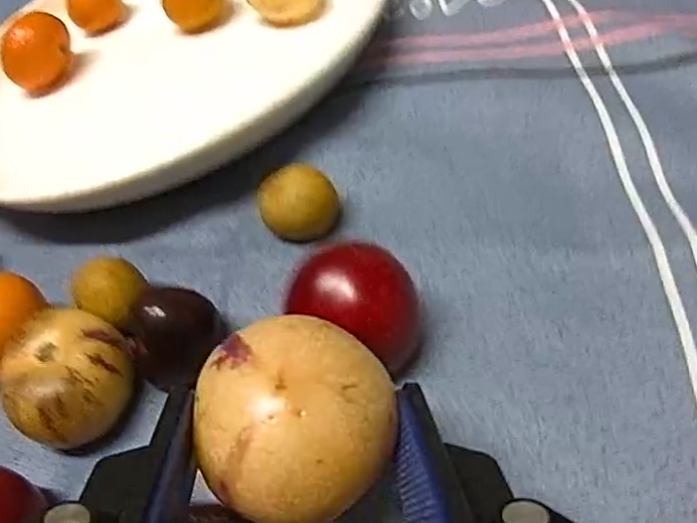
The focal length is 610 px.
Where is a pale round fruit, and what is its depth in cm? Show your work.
Position in the image: (293, 418)
Edge pixels: (194, 422), (396, 422)
Size in pixels = 396 - 194 = 202 px
True size ≈ 3.6 cm
Distance from the camera = focal length * true size / size in pixels = 610 * 3.6 / 202 = 10.9 cm
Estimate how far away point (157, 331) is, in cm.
17.7
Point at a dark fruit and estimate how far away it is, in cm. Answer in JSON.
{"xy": [171, 328], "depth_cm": 17.6}
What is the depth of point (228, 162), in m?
0.252
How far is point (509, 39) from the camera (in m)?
0.255
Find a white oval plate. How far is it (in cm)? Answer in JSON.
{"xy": [155, 108], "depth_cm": 28.7}
